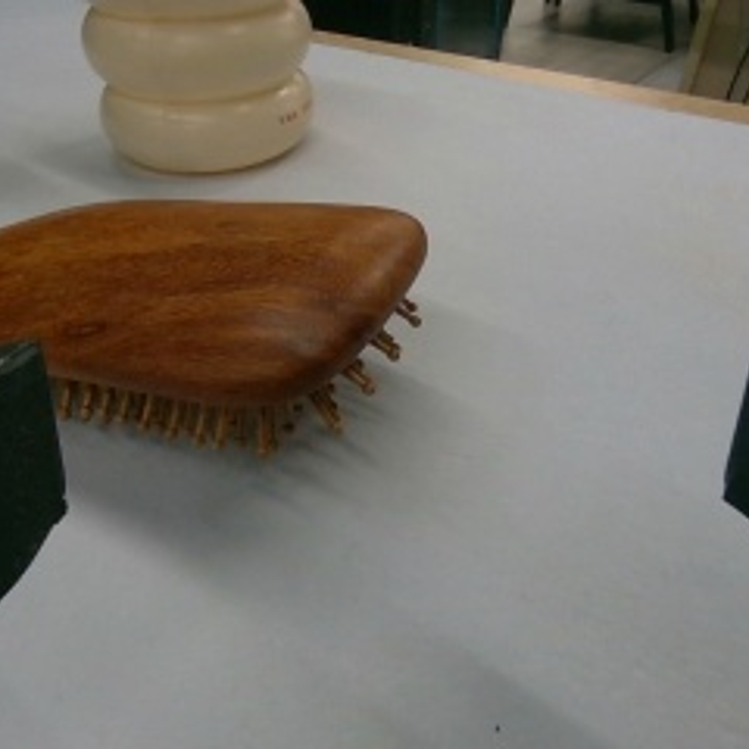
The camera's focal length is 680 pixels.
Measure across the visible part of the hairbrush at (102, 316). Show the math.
True size: about 6.2 cm
Edges: (100, 421), (105, 203)
Size in the image = sqrt((105 - 100)^2 + (421 - 203)^2) = 218 px
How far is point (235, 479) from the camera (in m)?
0.17
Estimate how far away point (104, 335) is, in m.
0.16
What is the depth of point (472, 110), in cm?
37.5
